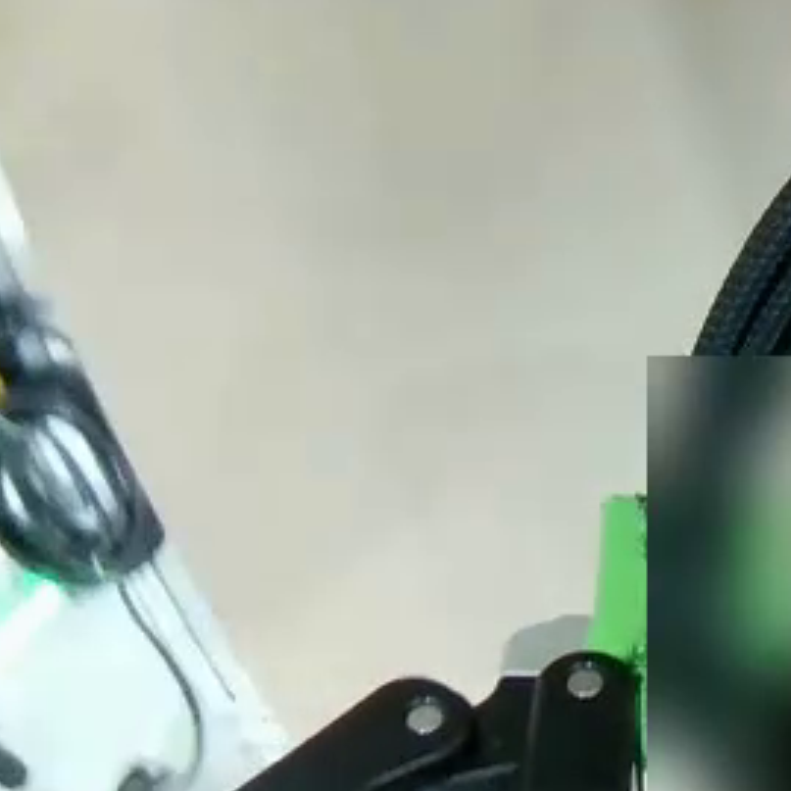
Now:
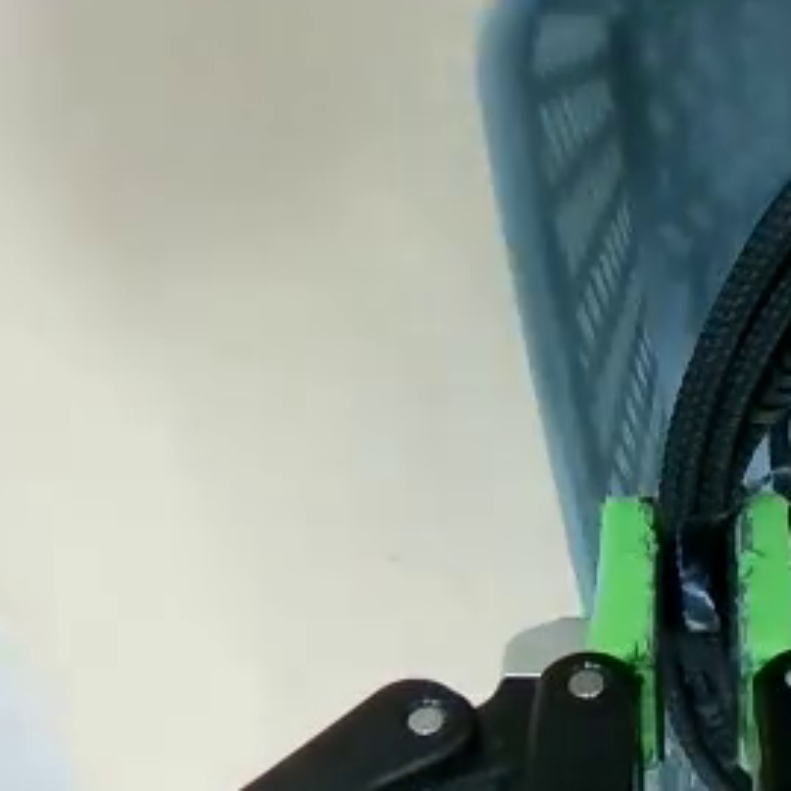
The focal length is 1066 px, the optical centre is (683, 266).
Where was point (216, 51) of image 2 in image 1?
[531, 530]
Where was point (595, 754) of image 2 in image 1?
on the gripper
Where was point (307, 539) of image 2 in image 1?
out of view
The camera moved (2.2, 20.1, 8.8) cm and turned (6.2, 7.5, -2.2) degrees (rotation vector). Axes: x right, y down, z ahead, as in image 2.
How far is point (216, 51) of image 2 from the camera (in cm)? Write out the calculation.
In image 1: (531, 530)
Lens distortion: too large to triangulate
Estimated depth ~ 28.4 cm
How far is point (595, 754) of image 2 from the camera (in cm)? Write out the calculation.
In image 1: it moves with the camera, so can't triangulate
Estimated depth ~ 9.3 cm
